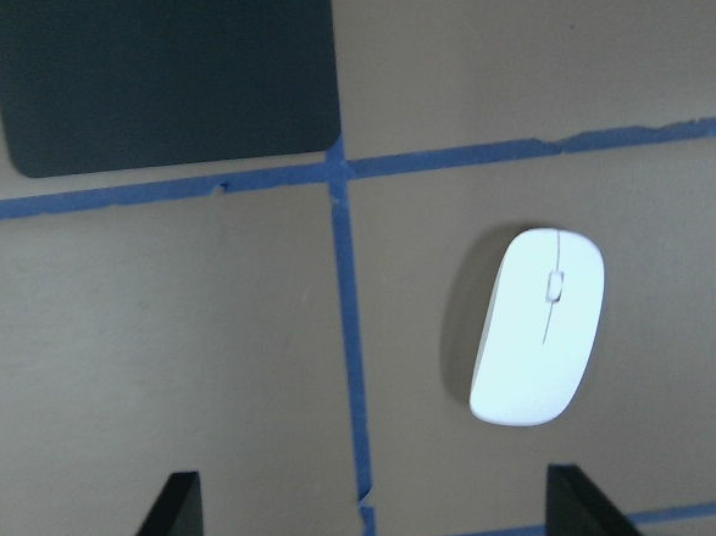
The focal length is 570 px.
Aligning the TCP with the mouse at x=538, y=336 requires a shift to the right.
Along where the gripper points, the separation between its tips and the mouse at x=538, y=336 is 14.7 centimeters.
